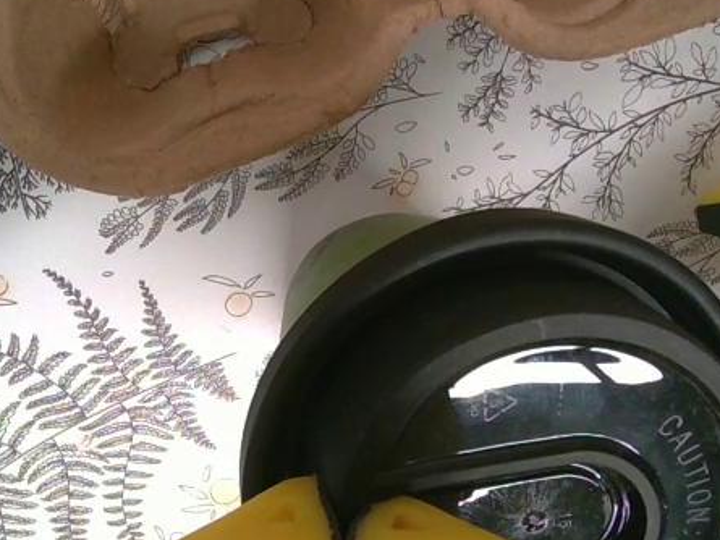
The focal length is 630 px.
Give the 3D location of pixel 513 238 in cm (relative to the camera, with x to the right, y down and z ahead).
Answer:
(2.2, -0.4, 9.0)

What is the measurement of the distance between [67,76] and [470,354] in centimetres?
12.8

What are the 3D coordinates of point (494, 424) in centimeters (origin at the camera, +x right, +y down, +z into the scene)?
(1.9, 2.2, 8.9)

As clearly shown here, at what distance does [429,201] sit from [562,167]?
1.77 inches

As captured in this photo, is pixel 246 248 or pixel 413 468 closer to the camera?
pixel 413 468

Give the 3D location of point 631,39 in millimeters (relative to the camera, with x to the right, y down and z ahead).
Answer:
(65, -55, 154)

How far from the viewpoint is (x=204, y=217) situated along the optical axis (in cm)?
19.1

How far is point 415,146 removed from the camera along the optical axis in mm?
197

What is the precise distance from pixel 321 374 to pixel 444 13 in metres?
0.095

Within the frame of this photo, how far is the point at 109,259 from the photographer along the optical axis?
18.9 cm

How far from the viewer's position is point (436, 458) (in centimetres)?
8.8

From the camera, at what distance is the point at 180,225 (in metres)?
0.190

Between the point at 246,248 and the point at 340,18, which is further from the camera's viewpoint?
the point at 246,248

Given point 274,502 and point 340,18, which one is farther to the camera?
point 340,18

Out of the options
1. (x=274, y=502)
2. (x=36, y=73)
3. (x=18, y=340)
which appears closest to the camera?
(x=274, y=502)

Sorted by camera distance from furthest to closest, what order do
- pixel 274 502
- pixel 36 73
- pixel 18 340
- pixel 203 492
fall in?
pixel 203 492 → pixel 18 340 → pixel 36 73 → pixel 274 502

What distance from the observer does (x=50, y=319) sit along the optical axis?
0.623 ft

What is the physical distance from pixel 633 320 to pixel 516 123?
130 millimetres

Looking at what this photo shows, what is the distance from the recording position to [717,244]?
8.78 inches

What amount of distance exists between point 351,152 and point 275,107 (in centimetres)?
5.2

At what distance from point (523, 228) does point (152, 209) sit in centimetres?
13.0

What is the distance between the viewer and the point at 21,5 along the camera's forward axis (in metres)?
0.138

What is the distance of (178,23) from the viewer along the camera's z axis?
175 millimetres
